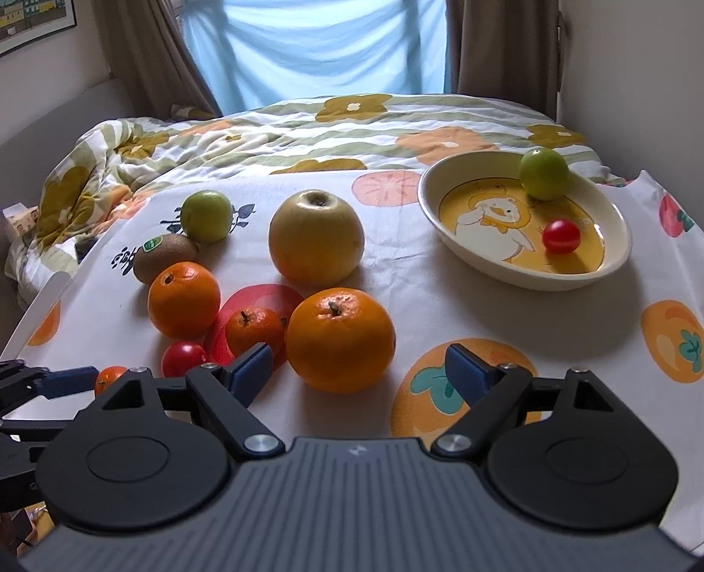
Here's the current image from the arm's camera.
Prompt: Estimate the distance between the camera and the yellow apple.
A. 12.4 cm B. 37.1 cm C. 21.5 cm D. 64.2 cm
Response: C

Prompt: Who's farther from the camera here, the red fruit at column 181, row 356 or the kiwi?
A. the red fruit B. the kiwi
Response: B

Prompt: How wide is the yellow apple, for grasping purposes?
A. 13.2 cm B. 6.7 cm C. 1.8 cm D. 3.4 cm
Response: B

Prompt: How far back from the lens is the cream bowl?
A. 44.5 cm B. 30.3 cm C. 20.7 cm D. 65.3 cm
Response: B

